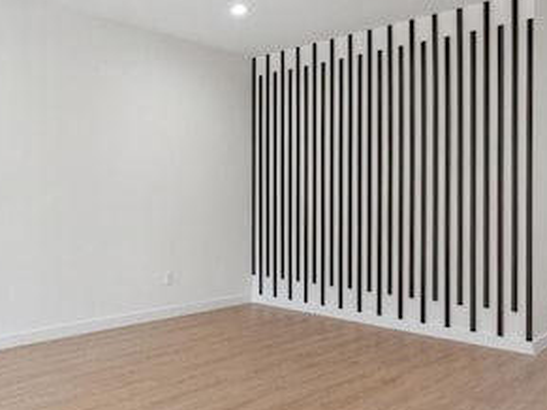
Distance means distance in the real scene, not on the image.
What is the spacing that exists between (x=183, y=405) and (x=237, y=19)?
3.56 m

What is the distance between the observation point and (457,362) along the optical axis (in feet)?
15.1

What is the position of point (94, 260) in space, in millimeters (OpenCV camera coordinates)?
(-1665, 516, 5113)

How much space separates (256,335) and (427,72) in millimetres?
2875

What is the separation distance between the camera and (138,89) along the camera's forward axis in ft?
18.2

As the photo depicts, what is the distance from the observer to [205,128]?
6.32 metres

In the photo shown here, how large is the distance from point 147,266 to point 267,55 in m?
2.89

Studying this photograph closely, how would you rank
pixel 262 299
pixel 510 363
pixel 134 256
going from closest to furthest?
pixel 510 363, pixel 134 256, pixel 262 299

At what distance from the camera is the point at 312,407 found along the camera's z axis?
3.48 meters

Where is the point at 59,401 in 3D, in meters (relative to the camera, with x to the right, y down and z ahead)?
(-1.31, 1.20, 3.32)

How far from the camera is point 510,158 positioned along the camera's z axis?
16.9 ft

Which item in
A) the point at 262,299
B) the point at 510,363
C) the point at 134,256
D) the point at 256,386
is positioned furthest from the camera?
the point at 262,299

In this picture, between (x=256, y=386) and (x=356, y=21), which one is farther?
(x=356, y=21)

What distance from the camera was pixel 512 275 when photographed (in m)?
5.12

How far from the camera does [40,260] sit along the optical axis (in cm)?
465

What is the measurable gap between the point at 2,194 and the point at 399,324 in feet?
12.5

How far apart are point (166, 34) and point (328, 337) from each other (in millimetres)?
3384

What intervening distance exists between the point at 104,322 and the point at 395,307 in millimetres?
2794

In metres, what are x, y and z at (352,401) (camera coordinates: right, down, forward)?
(0.46, 1.20, 3.61)

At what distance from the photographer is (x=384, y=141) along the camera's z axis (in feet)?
19.3

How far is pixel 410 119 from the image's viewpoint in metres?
5.71

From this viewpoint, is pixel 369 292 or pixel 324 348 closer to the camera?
pixel 324 348
